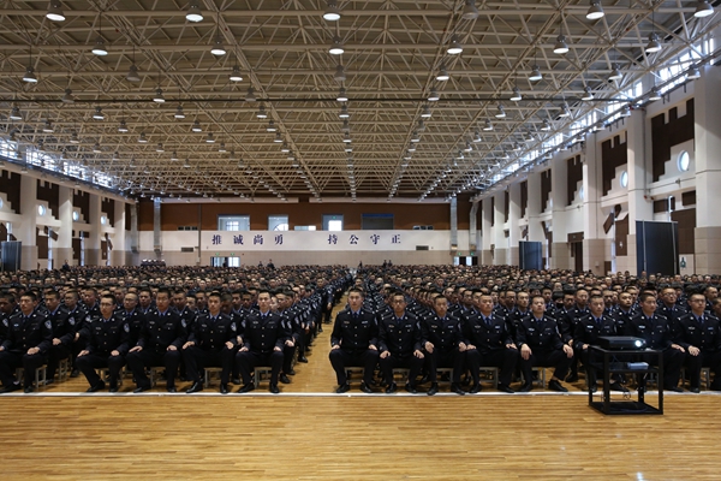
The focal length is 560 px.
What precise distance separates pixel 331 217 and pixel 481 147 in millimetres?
22342

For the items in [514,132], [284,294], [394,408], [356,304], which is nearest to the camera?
[394,408]

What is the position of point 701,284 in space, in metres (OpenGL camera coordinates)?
(8.19, -1.05, -13.34)

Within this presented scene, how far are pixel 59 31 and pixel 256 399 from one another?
15355mm

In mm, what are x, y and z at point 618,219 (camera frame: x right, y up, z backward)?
(12335, 1006, -26578)

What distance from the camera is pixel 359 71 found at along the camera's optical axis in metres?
19.7

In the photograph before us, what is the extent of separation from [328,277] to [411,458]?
18861 millimetres

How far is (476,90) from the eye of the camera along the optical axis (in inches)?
891

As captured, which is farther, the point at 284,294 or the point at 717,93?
the point at 717,93

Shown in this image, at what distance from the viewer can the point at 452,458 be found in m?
5.30

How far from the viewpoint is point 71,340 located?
8.70m

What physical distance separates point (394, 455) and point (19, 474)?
3402mm

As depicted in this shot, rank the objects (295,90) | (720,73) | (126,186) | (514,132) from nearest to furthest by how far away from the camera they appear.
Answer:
(720,73) < (295,90) < (514,132) < (126,186)

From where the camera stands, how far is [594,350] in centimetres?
721

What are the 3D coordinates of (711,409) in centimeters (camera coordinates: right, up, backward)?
(439, -211, -694)

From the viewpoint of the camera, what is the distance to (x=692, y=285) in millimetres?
12969

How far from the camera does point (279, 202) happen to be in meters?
53.9

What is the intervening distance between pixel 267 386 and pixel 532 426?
13.0 ft

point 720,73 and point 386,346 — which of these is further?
point 720,73

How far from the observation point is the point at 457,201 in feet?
177

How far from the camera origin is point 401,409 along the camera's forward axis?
7.00 metres

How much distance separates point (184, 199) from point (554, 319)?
49.0 metres

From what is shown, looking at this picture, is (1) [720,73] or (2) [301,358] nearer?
(2) [301,358]
